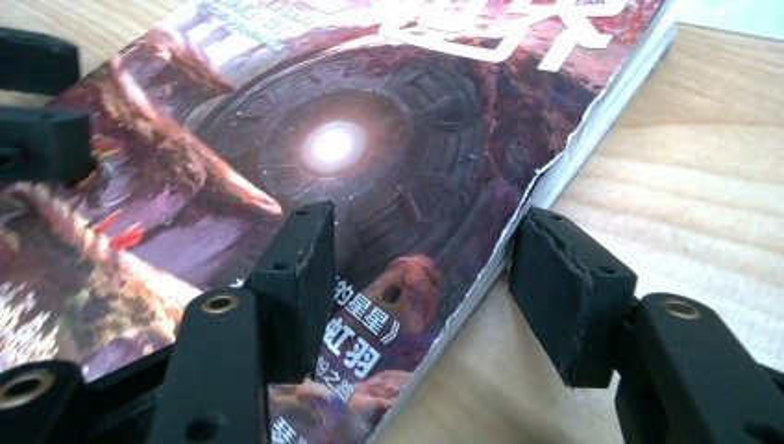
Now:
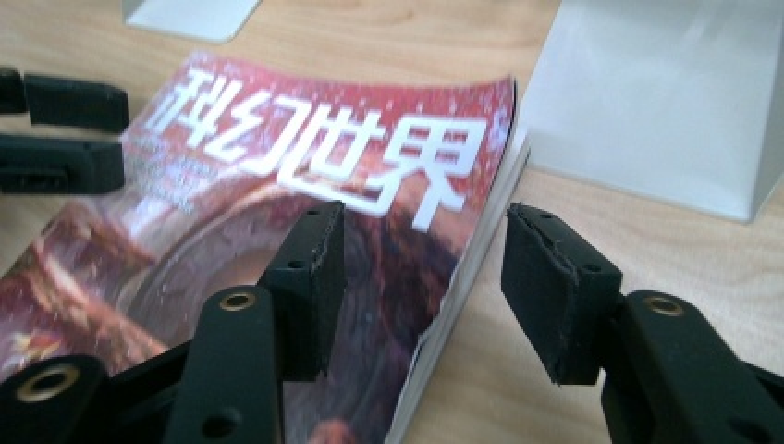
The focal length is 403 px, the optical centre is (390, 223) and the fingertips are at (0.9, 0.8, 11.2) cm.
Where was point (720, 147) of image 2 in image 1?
out of view
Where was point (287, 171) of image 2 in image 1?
[392, 24]
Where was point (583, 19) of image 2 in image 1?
out of view
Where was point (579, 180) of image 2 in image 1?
[747, 35]
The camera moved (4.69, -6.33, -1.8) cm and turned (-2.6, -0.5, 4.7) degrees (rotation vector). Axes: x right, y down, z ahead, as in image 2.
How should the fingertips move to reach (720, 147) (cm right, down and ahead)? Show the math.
Same point in image 1: out of view, so can't triangulate
Depth by eye ≈ 14.1 cm
Right of the camera ≈ 11.7 cm
Down from the camera ≈ -2.7 cm
Offset = (right, down, depth) - fingertips = (11.7, -2.7, 14.1) - (0.9, 0.8, 11.2) = (10.8, -3.5, 2.9) cm
If I closed now, would that point be between the fingertips? no
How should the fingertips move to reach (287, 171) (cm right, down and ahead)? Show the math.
Same point in image 1: (392, 24)
Lens distortion: small
Corrected for the turn = (392, 24) rotated by (2.6, 0.5, -4.7) degrees = (378, 1)
Parallax in y = 1 - 171 = -170 px
Pixels from centre = 1 - 223 = -222 px
Depth = (focal length · move down - pixels from centre · move ahead) / parallax = (403 · (-6.33) - (-222) · (-1.8)) / (-170) = (-2550.99 - 399.6) / (-170) = -2950.59 / (-170) = 17.4 cm
Right of the camera = (x - centre x) · depth / focal length = (287 - 390) · 17.4 / 403 = -4.4 cm
Down from the camera = (y - centre y) · depth / focal length = (171 - 223) · 17.4 / 403 = -2.2 cm
Offset = (right, down, depth) - fingertips = (-4.4, -2.2, 17.4) - (0.9, 0.8, 11.2) = (-5.3, -3.0, 6.2) cm
If I closed now, would that point be between the fingertips? no
